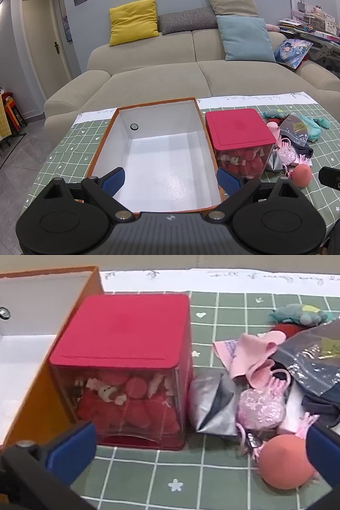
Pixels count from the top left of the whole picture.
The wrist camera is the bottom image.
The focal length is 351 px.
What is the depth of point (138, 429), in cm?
33.8
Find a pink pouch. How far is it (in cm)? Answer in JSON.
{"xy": [261, 407], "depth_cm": 34.9}
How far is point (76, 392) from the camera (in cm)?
31.5
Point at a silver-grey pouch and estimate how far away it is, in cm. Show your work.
Location: (212, 402)
Opposite edges: (190, 402), (237, 405)
Span in pixels = sqrt((237 - 190)**2 + (405 - 402)**2) = 47 px
Physical span ~ 4.9 cm
Distance = focal length * physical span / span in pixels = 351 * 4.9 / 47 = 36.6 cm
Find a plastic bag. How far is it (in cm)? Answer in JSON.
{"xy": [319, 355], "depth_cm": 40.2}
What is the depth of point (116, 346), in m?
0.306
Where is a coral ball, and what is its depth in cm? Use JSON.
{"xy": [283, 463], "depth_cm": 30.0}
